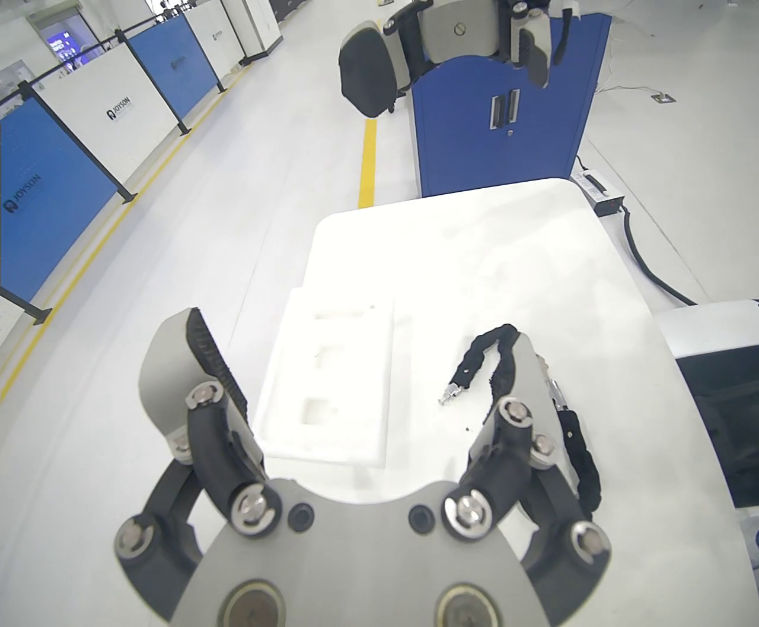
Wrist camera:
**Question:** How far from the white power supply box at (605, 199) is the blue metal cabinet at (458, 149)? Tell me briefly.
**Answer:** roughly 72.0 centimetres

